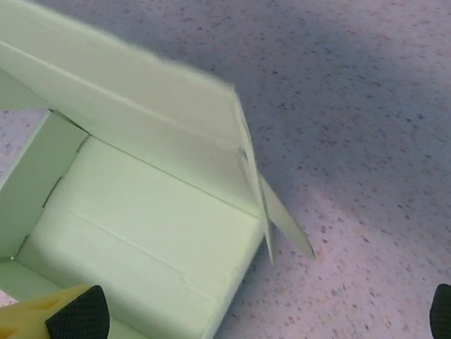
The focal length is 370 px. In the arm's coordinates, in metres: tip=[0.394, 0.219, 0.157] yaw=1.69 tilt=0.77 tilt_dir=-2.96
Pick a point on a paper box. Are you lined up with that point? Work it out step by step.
Paper box: at (151, 220)
Spot straight below the gripper: (283, 292)
Offset right in the picture ≈ -0.090 m
Offset up in the picture ≈ 0.047 m
Picture right, in the arm's axes = (cos(yaw), sin(yaw)) = (cos(1.69), sin(1.69)) = (-0.119, 0.993)
Picture up, in the arm's axes = (-sin(yaw), cos(yaw)) = (-0.993, -0.119)
Move = offset right · picture right + offset up · picture up = -0.090 · (-0.119, 0.993) + 0.047 · (-0.993, -0.119) = (-0.036, -0.095) m
New position = tip + move = (0.394, 0.219) + (-0.036, -0.095) = (0.358, 0.124) m
Length of the move = √((-0.036)² + (-0.095)²) = 0.102 m
Lined up (within 0.02 m)? 0.102 ≥ 0.02, so no
